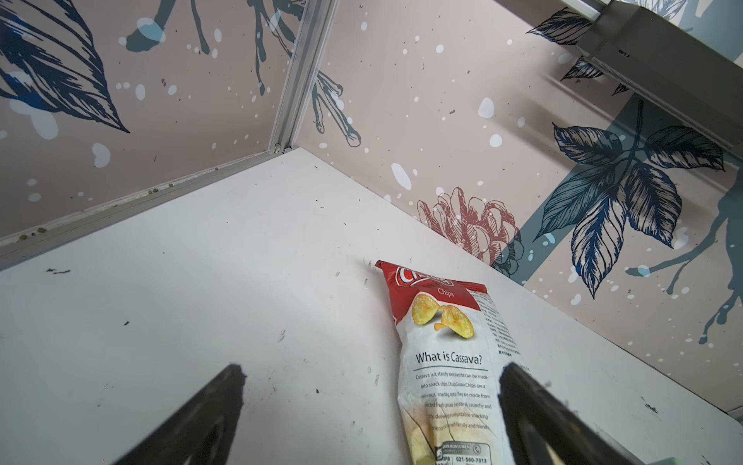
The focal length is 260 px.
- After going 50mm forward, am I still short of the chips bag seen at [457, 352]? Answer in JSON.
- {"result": true}
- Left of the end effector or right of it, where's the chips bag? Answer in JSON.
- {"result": "right"}
